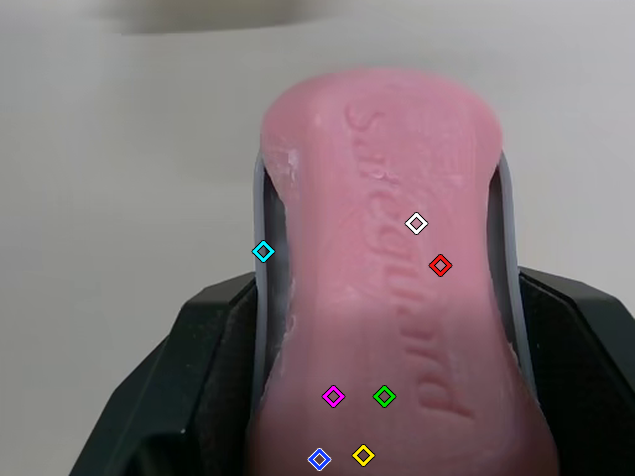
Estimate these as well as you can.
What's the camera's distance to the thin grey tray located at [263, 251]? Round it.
about 9 cm
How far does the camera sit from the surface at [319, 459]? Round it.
about 6 cm
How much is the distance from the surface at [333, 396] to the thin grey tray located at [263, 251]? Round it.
about 3 cm
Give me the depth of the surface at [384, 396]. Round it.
about 6 cm
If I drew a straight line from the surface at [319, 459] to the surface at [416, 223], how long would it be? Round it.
about 4 cm
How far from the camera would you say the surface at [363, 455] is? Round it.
about 6 cm
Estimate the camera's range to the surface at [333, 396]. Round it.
about 6 cm
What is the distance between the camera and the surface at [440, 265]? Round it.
about 7 cm
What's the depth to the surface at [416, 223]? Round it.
about 7 cm
